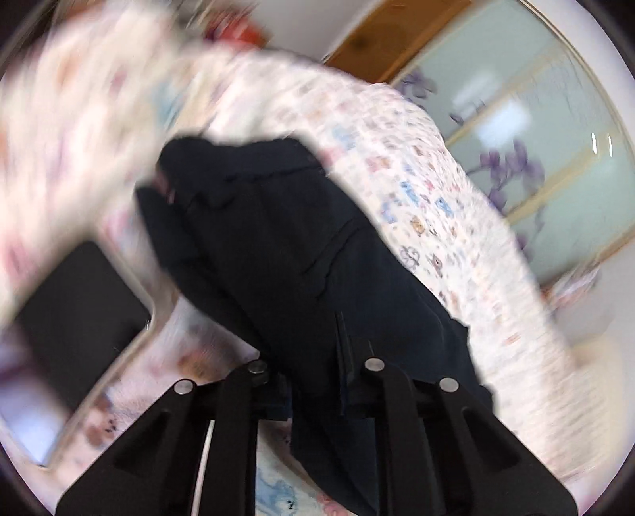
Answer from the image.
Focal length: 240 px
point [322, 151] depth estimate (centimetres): 29
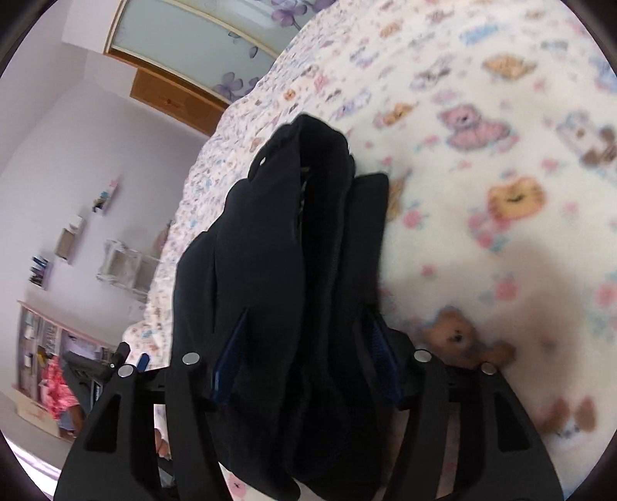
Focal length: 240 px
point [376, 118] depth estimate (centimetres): 15
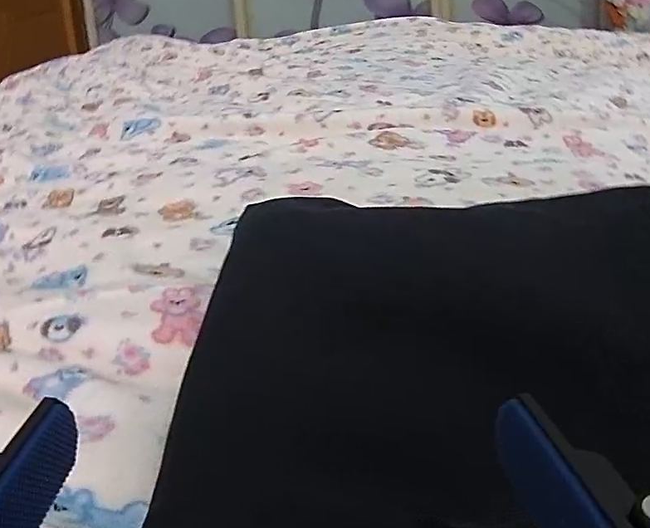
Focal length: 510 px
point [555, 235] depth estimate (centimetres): 25
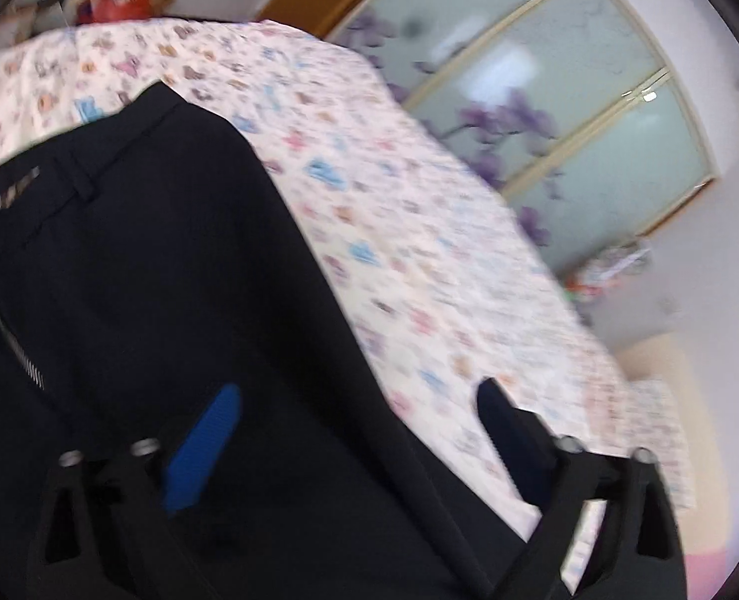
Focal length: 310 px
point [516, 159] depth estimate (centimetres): 165
